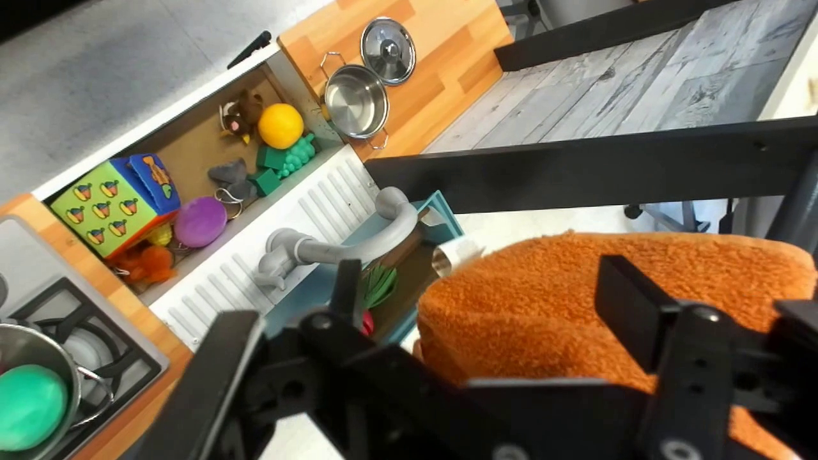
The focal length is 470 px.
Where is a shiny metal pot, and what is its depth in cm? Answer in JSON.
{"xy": [356, 99], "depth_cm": 62.8}
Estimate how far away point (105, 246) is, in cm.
47.5
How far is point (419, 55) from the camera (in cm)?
69.9
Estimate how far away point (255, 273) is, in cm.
56.1
